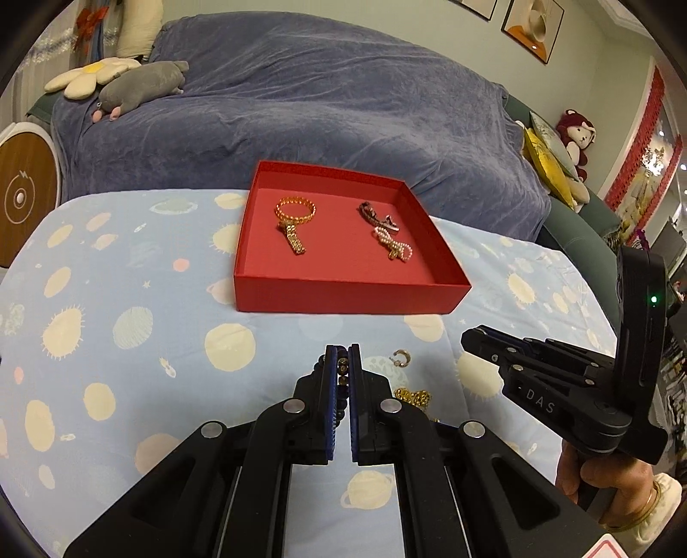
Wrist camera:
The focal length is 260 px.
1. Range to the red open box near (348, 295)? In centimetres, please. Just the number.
24
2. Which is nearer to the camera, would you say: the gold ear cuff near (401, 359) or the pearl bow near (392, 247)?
gold ear cuff
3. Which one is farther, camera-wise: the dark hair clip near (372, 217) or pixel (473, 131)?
pixel (473, 131)
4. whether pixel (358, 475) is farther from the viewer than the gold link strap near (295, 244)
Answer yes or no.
no
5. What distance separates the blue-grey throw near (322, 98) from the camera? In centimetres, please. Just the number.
90
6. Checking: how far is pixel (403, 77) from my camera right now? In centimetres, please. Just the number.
96
